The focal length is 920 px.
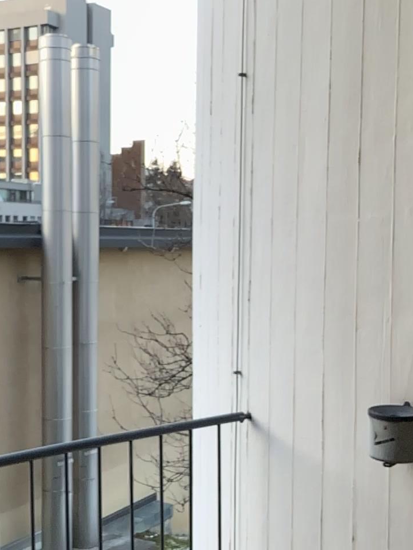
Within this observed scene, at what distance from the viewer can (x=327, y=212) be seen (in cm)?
298

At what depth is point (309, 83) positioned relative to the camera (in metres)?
3.02

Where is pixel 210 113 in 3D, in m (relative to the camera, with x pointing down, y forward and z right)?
(-0.62, 3.59, 0.01)

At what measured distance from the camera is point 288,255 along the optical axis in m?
3.11

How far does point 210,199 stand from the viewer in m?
3.62

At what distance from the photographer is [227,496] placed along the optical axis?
3.39m

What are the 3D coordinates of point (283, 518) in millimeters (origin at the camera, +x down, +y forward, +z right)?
(828, 3135, 262)

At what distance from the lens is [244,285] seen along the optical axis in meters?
3.35

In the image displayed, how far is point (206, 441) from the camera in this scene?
3.52 meters

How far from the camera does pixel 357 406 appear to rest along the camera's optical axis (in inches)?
115

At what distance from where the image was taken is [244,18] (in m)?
3.32
